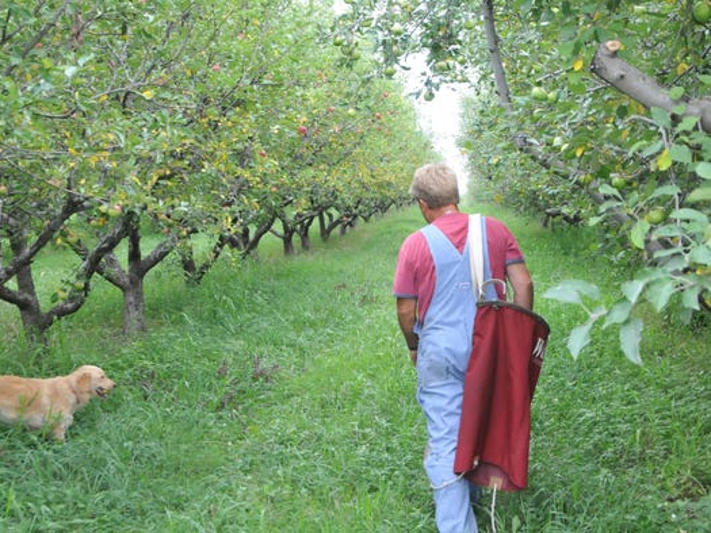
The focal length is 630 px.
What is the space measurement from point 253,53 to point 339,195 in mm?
7816

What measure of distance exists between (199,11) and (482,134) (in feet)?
10.6

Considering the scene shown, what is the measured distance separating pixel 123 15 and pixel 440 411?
3560mm

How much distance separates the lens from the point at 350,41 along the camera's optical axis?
4.08 meters

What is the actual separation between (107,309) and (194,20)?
4.39 m

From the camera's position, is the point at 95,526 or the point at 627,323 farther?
the point at 95,526

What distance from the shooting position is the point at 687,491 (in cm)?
372

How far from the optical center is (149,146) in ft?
13.7

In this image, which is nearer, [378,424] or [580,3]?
[580,3]

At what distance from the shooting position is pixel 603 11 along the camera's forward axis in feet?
8.70

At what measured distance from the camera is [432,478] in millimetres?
3063

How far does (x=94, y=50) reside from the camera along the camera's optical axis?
4.54 metres

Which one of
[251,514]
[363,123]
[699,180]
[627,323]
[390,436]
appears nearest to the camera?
[627,323]

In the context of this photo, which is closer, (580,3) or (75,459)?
(580,3)

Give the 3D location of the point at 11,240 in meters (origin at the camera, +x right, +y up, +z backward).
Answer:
(-3.35, 0.26, -6.01)

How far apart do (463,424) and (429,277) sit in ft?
2.32

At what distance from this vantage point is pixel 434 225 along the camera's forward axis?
3148 millimetres

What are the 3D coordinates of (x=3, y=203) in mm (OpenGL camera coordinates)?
(-2891, 517, -5070)

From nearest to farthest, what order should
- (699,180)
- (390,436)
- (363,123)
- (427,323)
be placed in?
(699,180), (427,323), (390,436), (363,123)

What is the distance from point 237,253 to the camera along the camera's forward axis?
7.46m

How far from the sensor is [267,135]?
7.73m

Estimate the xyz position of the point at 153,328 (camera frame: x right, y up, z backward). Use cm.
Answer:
(-254, -78, -784)

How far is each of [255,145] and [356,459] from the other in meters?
4.00
